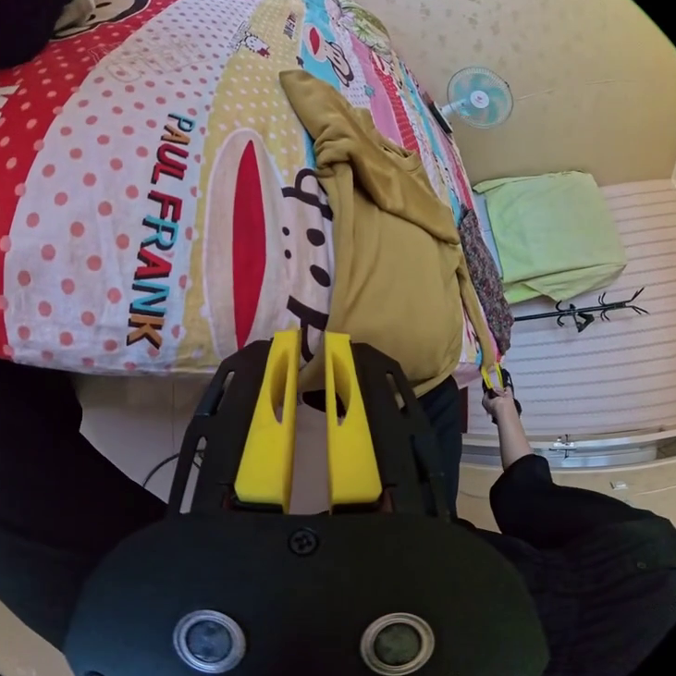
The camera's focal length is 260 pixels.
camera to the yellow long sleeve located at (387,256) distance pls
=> 32.1 cm.
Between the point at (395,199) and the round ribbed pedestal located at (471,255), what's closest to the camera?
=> Not visible.
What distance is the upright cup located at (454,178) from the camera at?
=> Not in frame.
